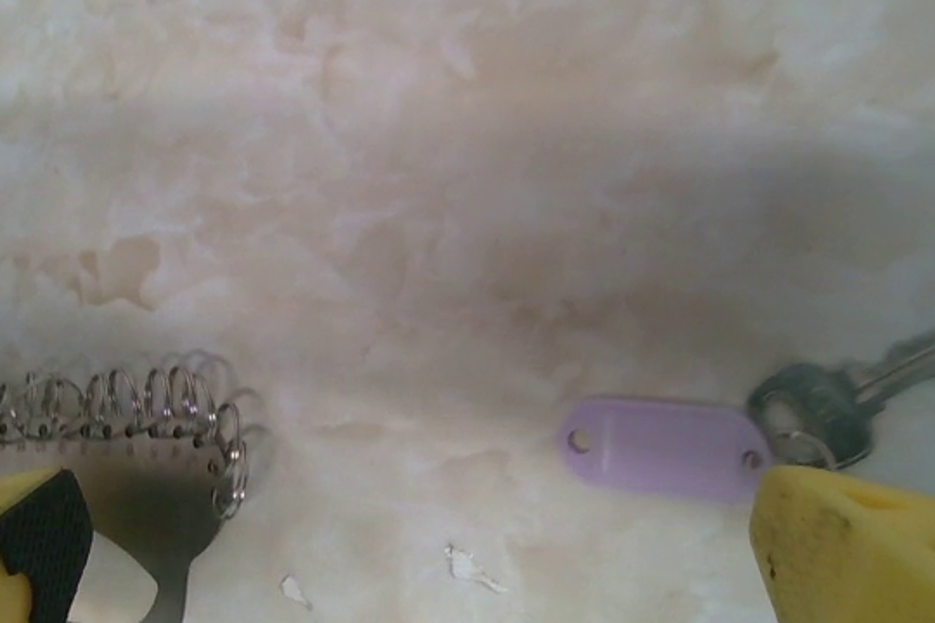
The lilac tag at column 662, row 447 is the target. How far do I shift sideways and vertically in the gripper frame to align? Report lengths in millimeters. 59 millimeters to the right, 43 millimeters down.
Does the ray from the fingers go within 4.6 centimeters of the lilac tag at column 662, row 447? No
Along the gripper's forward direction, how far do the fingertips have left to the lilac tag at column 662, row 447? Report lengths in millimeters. Approx. 58 millimeters.
